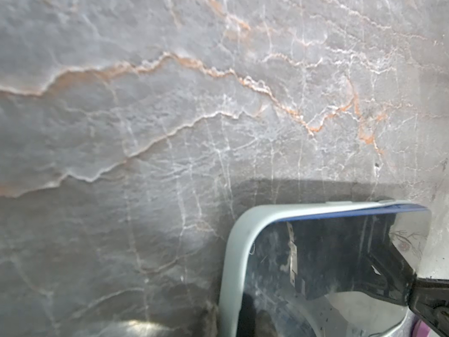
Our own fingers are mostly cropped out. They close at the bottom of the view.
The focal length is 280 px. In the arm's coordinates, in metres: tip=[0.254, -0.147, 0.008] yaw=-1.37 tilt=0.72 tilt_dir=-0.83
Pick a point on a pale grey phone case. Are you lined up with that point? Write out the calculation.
Pale grey phone case: pixel (230, 261)
Spot straight below the gripper: (228, 324)
Offset right in the image ≈ 0.003 m
Offset up in the image ≈ 0.020 m
Image right, in the arm's axes = (cos(yaw), sin(yaw)) = (cos(-1.37), sin(-1.37)) = (0.199, -0.980)
Image up, in the arm's axes = (-sin(yaw), cos(yaw)) = (0.980, 0.199)
Move = offset right × image right + offset up × image up = 0.003 × (0.199, -0.980) + 0.020 × (0.980, 0.199) = (0.020, 0.001) m
New position = tip + move = (0.254, -0.147) + (0.020, 0.001) = (0.274, -0.146) m
Length of the move = √(0.020² + 0.001²) = 0.02002 m
Lined up (within 0.02 m)? 0.02002 ≥ 0.02, so no
